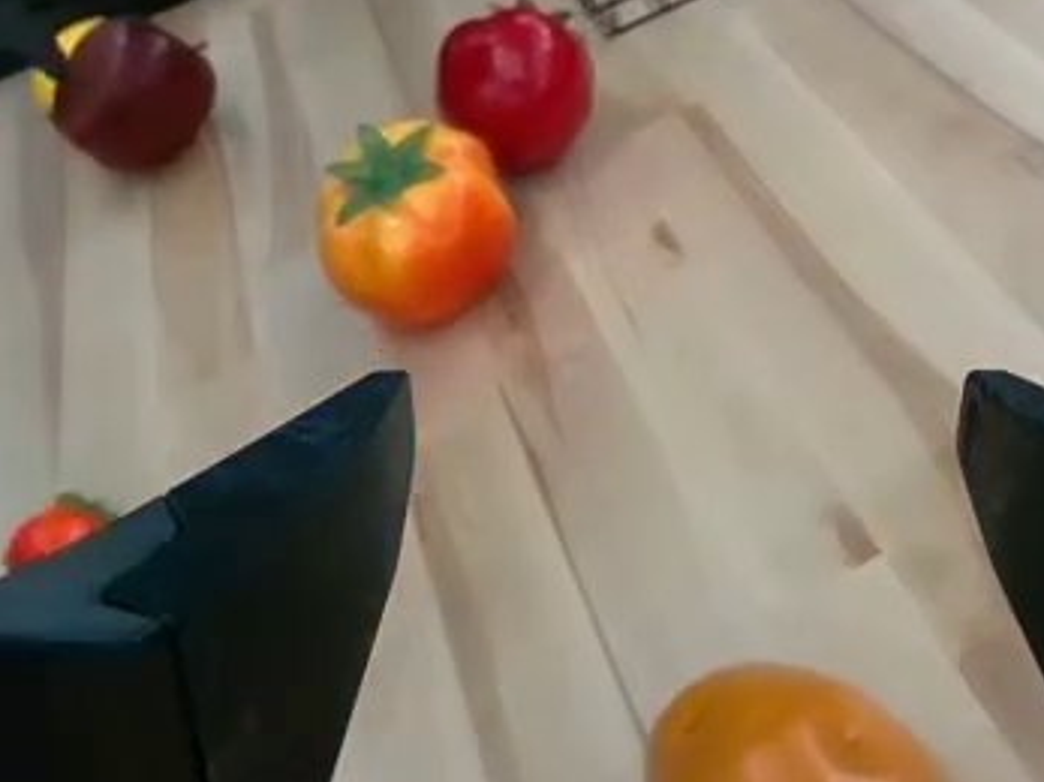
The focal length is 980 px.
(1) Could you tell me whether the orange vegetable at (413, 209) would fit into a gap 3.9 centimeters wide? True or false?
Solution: false
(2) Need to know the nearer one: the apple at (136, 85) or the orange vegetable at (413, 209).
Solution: orange vegetable
